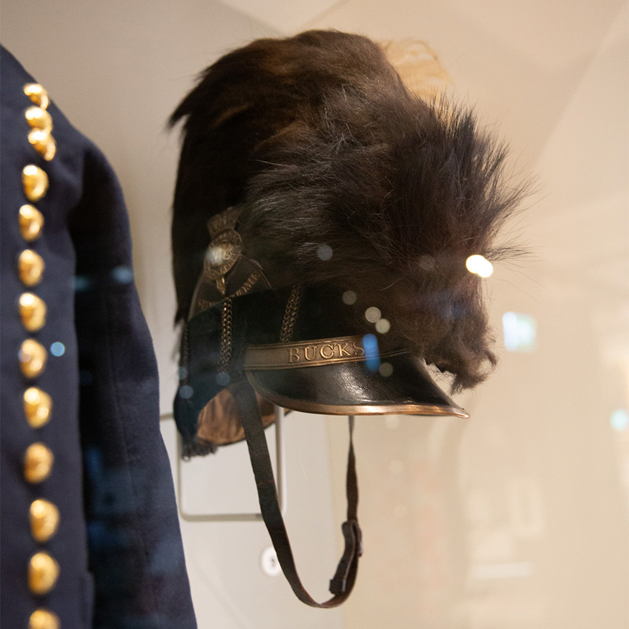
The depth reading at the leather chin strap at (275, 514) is 0.723 m.
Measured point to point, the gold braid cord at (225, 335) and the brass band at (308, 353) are 0.079 m apart.
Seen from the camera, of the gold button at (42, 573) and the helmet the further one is the helmet.
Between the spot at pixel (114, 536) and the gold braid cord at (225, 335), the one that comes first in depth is the spot at pixel (114, 536).
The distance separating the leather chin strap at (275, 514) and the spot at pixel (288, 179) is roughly 0.271 m.
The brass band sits 0.727 m from the camera.
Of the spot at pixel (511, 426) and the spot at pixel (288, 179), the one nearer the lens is the spot at pixel (288, 179).
